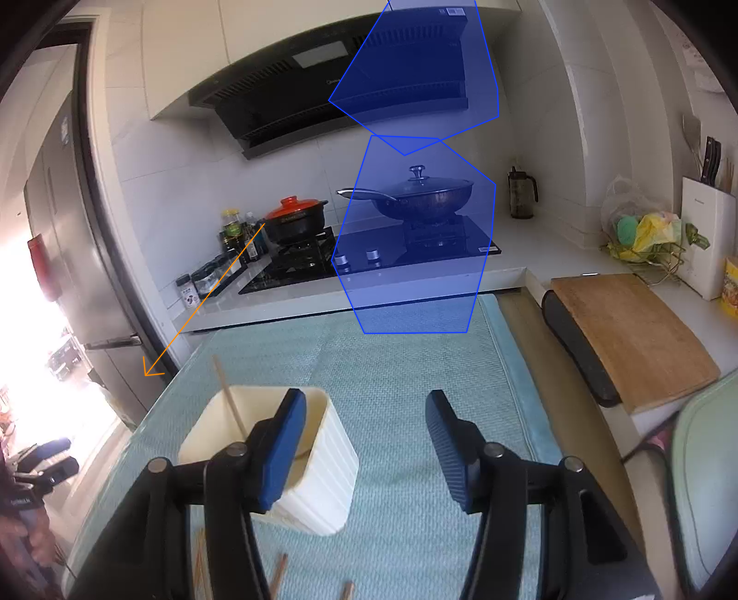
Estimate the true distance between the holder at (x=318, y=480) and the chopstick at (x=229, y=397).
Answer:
16.1cm.
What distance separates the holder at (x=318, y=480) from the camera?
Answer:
21.7cm.
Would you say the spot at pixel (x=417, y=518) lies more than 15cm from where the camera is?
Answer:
Yes.
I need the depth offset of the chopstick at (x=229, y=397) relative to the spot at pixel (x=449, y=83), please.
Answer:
-36.4cm.
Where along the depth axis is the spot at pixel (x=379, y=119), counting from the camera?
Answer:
82.4cm.
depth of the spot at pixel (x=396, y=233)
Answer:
95.0cm.
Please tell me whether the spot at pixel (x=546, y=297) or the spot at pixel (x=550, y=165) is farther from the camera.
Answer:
The spot at pixel (x=550, y=165).
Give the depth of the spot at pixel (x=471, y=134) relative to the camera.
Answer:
85.4cm.
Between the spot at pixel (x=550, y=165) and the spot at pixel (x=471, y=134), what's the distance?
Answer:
36.4cm.
